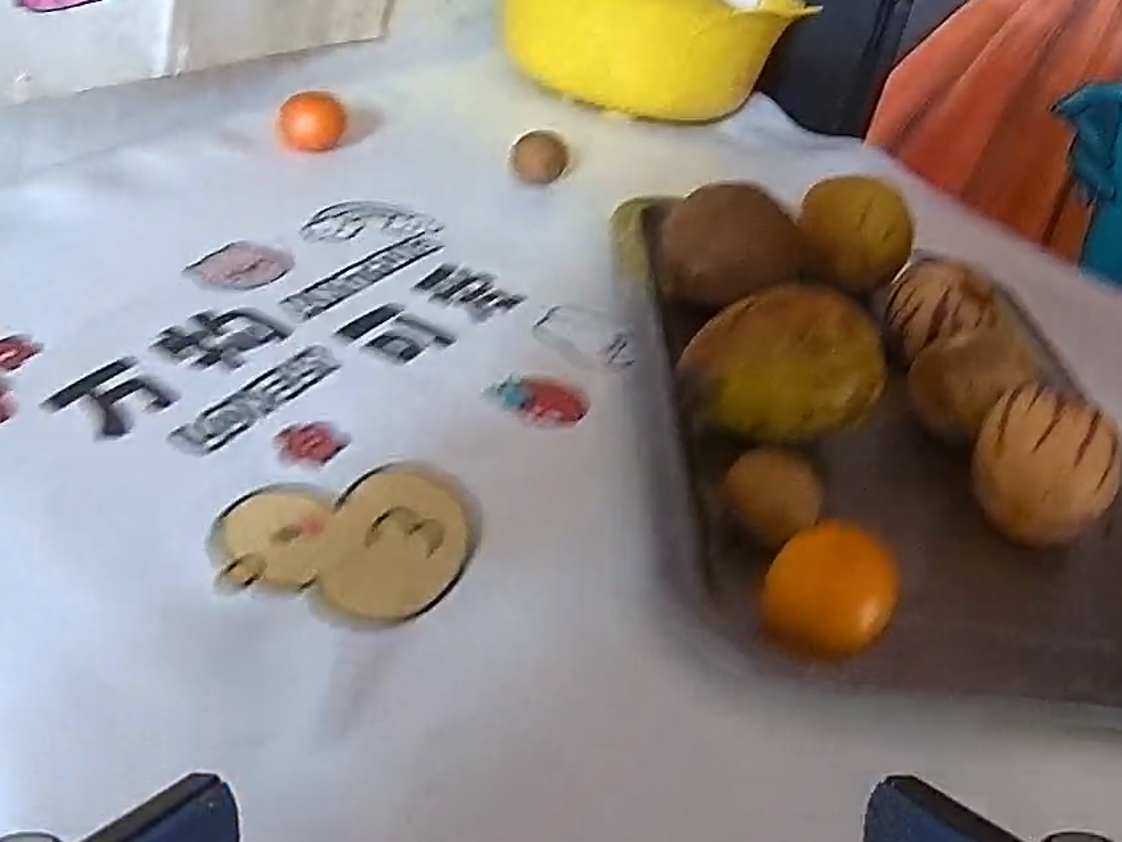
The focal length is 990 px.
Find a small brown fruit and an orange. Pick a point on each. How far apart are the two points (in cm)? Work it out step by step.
Small brown fruit: at (772, 496), depth ≈ 26.8 cm
Orange: at (829, 590), depth ≈ 23.5 cm
Offset across the image ≈ 2.6 cm
Depth offset = 26.8 − 23.5 = 3.3 cm
Total distance = √(offset across the image² + depth offset²) = √(2.6² + 3.3²) = 4.2 cm
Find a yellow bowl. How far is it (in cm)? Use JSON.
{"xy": [635, 43], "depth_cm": 51.5}
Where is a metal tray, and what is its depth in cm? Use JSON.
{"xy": [1073, 632], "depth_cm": 27.7}
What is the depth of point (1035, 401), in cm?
29.2
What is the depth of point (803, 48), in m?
0.832
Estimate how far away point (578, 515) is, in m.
0.272
